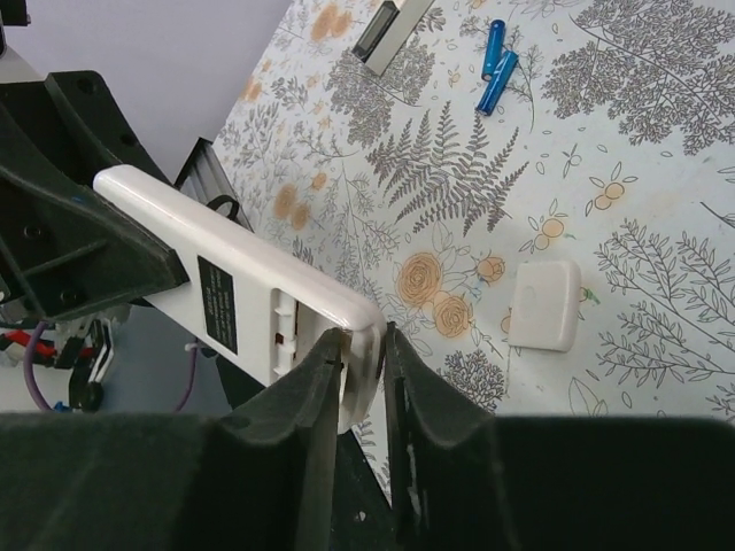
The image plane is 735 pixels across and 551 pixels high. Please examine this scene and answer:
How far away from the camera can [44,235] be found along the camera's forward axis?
0.187 metres

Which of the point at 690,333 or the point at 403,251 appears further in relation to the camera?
the point at 403,251

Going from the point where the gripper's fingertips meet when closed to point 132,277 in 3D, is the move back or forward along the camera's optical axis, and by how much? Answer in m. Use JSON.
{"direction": "forward", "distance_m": 0.020}

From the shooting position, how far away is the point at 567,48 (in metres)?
0.280

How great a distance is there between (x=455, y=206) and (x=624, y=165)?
10.7 centimetres

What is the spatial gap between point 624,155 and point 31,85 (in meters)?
0.289

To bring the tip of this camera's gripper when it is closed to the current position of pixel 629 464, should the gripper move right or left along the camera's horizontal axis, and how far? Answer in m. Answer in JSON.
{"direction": "right", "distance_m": 0.020}

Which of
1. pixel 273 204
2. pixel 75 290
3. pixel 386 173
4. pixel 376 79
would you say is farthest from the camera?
pixel 273 204

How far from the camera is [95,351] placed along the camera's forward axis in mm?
764

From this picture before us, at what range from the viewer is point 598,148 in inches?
9.88

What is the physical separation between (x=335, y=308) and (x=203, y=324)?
0.222 ft

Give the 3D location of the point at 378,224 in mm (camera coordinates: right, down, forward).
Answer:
(8, -45, 365)

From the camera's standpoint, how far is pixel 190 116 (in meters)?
0.651

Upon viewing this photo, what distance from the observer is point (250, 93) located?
611mm

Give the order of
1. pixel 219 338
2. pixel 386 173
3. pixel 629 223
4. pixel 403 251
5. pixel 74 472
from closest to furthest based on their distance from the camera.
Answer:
1. pixel 74 472
2. pixel 219 338
3. pixel 629 223
4. pixel 403 251
5. pixel 386 173

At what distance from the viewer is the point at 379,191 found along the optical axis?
0.374 metres

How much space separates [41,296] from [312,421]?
0.554ft

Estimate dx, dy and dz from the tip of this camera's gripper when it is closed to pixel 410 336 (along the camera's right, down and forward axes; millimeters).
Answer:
(31, 20, 164)

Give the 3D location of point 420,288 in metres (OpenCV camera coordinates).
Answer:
(0.037, 0.006, 0.317)

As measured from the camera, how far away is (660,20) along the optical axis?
244 millimetres

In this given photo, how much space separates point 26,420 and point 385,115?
1.285 feet

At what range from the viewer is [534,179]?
275mm

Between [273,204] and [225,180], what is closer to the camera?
[273,204]

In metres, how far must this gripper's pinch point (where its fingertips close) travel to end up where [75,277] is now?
0.134

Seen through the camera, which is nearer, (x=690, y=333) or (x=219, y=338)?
(x=219, y=338)

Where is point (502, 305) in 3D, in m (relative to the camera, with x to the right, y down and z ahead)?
(0.080, 0.015, 0.270)

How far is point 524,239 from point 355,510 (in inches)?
8.46
